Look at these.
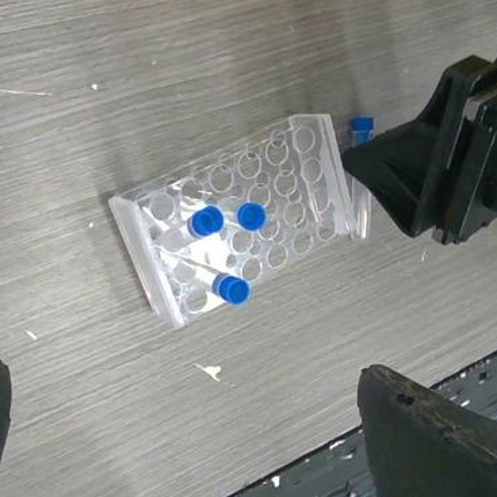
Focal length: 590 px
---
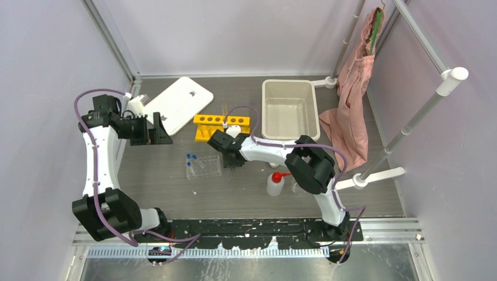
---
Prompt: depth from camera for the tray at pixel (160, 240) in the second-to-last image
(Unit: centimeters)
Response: 31.4

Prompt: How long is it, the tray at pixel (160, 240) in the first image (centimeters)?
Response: 13.6

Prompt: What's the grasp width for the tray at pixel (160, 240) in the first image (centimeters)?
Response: 7.9

